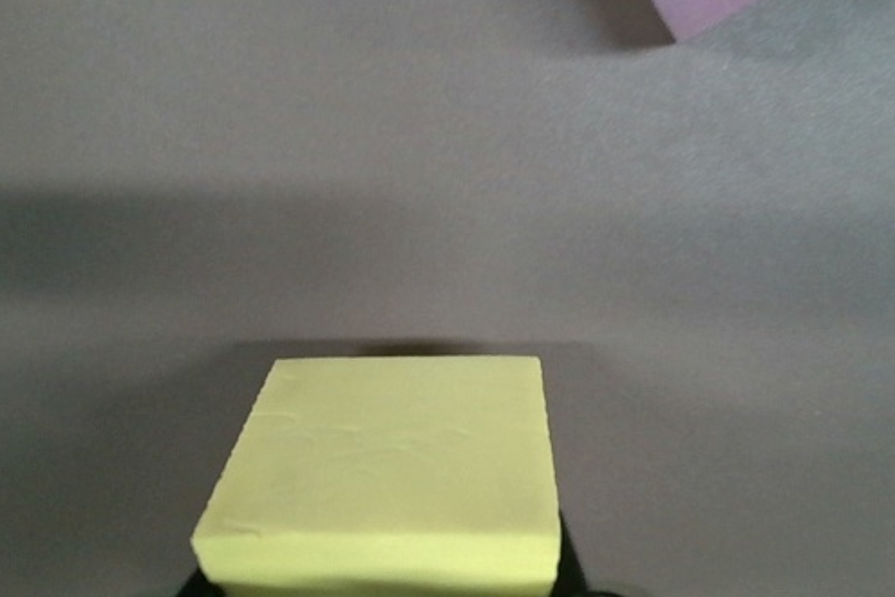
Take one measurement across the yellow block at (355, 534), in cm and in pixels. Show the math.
Physical size ~ 6.0 cm
Opposite edges: (194, 534), (559, 534)
Apparent size = 559 - 194 = 365 px
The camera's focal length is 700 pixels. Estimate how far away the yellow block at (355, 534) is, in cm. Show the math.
Depth = focal length * physical size / apparent size = 700 * 6.0 / 365 = 11.5 cm
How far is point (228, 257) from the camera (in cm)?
20.1
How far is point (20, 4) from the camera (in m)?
0.189
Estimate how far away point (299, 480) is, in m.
0.126
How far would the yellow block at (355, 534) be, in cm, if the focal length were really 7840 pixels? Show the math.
Depth = focal length * physical size / apparent size = 7840 * 6.0 / 365 = 128.9 cm
